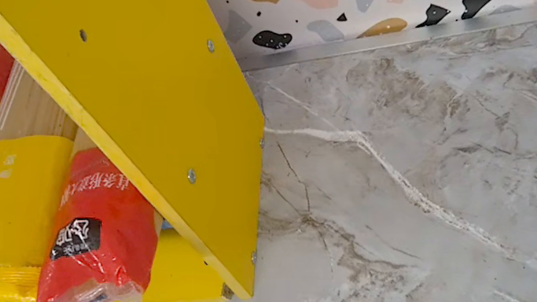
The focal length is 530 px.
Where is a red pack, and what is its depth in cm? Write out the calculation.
Location: (105, 241)
Edge pixels: (54, 224), (155, 251)
Apparent size = √((155 - 54)² + (251 - 224)²) = 105 px
True size ≈ 6.5 cm
Depth = focal length · true size / apparent size = 530 · 6.5 / 105 = 32.8 cm
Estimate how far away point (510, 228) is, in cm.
45.4
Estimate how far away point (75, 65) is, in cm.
27.8
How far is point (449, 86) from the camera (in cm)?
54.9
